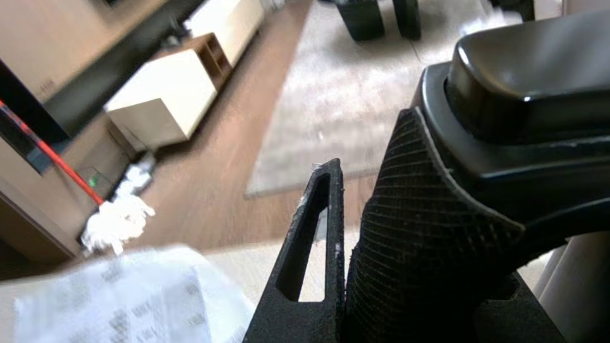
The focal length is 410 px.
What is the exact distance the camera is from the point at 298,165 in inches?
79.51

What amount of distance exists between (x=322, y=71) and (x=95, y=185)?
1516 mm

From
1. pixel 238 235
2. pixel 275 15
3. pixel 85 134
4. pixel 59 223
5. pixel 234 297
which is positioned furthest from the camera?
pixel 275 15

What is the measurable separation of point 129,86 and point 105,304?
235.2 centimetres

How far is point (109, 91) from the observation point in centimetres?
254.1

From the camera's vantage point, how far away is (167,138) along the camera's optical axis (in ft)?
8.113

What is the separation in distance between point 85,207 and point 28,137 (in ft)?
1.370

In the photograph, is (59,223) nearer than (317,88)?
Yes

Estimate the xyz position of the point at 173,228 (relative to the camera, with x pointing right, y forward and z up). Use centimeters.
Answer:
(-62.1, 200.3, -27.4)

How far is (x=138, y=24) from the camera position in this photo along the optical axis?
2843 millimetres

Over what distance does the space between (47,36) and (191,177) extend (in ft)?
3.253

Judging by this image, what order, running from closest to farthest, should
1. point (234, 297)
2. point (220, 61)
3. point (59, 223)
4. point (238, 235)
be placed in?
point (234, 297)
point (238, 235)
point (59, 223)
point (220, 61)

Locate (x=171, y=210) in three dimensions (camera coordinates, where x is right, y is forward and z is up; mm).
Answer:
(-671, 2139, -199)

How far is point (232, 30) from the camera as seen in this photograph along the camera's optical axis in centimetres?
325.8

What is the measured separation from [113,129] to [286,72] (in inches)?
46.39

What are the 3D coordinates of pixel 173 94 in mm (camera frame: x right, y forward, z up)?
(-733, 2409, 432)

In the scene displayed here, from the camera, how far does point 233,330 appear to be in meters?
0.391

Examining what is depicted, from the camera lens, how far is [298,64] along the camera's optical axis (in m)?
3.004

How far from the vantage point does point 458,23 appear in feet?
8.220

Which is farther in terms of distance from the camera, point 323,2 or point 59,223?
point 323,2

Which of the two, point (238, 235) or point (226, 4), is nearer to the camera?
point (238, 235)

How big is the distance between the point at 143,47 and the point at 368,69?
1512 millimetres

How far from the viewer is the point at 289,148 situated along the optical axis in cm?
216.4
